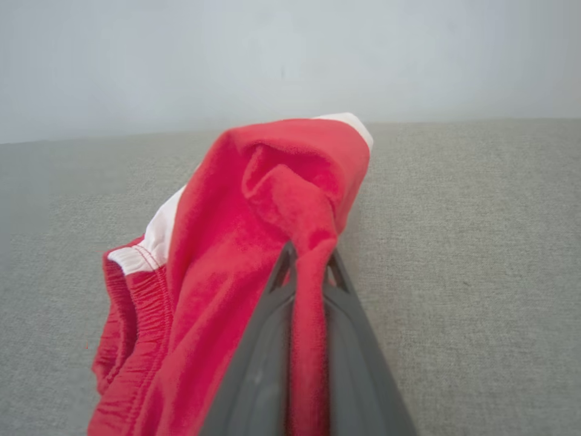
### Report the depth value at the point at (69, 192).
The distance between the lens and the point at (69, 192) is 10.1 inches.

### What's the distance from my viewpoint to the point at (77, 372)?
The distance between the camera and the point at (77, 372) comes out to 6.5 inches.

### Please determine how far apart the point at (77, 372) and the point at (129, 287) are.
Between the point at (77, 372) and the point at (129, 287), the distance is 2.4 inches.

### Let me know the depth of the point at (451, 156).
The scene depth at the point at (451, 156) is 9.3 inches.

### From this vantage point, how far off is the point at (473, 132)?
The point at (473, 132) appears at a camera distance of 10.2 inches.

